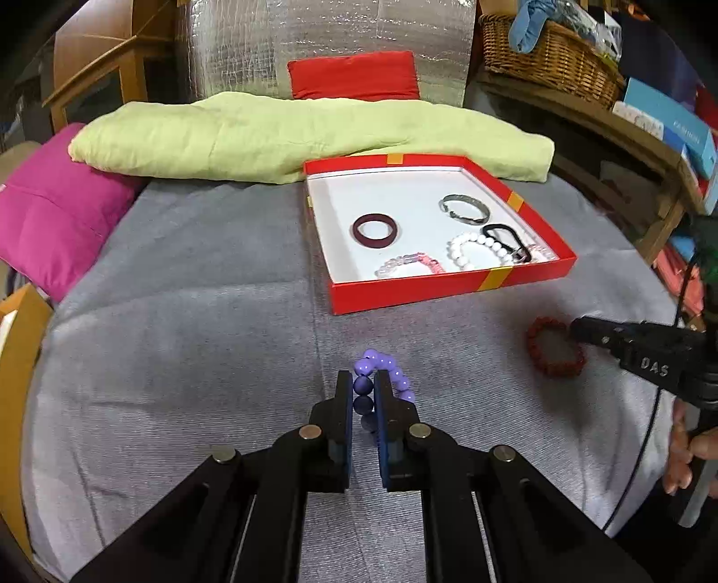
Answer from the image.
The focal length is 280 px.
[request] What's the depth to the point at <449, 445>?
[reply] 72mm
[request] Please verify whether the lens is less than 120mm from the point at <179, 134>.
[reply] no
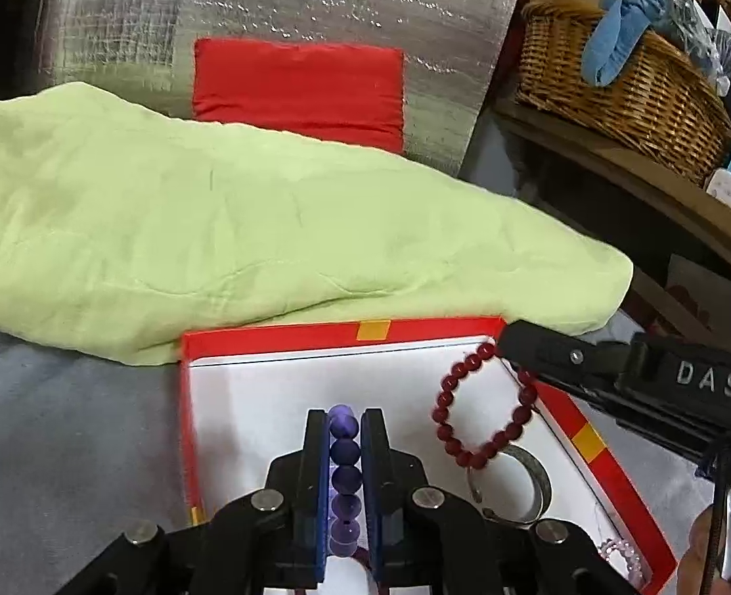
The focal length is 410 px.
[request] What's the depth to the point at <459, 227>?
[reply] 386mm
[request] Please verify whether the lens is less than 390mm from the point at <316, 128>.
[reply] no
